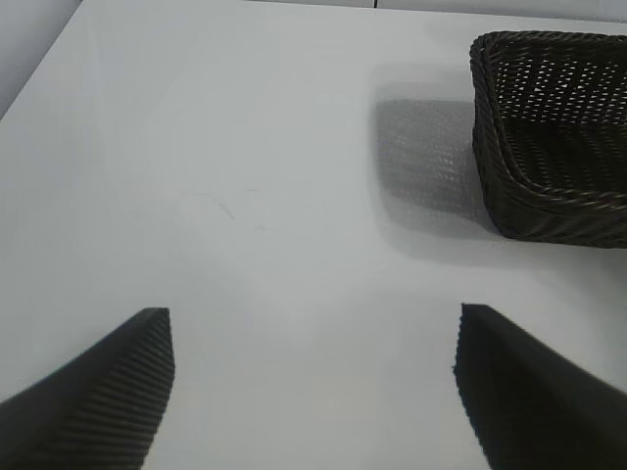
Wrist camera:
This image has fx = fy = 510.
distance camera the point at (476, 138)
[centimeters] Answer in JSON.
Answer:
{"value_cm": 47.2}
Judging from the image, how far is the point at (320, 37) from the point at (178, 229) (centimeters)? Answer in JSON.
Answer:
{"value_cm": 31.3}
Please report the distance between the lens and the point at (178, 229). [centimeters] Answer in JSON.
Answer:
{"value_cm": 42.2}
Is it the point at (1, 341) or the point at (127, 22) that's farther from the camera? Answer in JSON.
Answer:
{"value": "point at (127, 22)"}
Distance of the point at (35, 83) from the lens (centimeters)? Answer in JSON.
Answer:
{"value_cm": 52.9}
